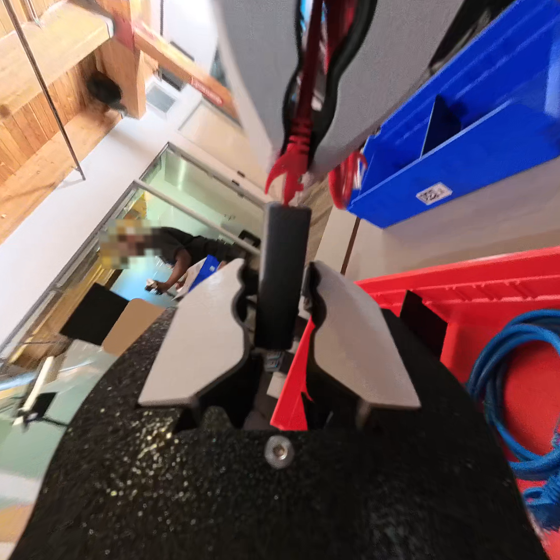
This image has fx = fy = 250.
**Compare point 410,147 with point 188,402: which one is closer to the camera?
A) point 410,147
B) point 188,402**
B)

**Compare point 146,133 with point 72,235: which one is closer to the camera?
A) point 72,235
B) point 146,133**
A)

**Compare point 63,250 with point 294,418: which one is closer to the camera?
A) point 63,250
B) point 294,418**
B)

**At what distance from the camera does point 354,367 appear?
A) 378mm
B) 71mm
C) 124mm
D) 217mm**
B)

**Between point 188,402 and point 72,235, what's the distance?
A) 4215mm
B) 2027mm
C) 18219mm
D) 8763mm**
A)

**Distance, point 63,250 to point 146,133?
A) 1315mm
B) 2244mm**
B)

**Next, the distance between point 410,147 and point 294,418.
A) 580mm
B) 1295mm
C) 388mm
D) 867mm**
A)

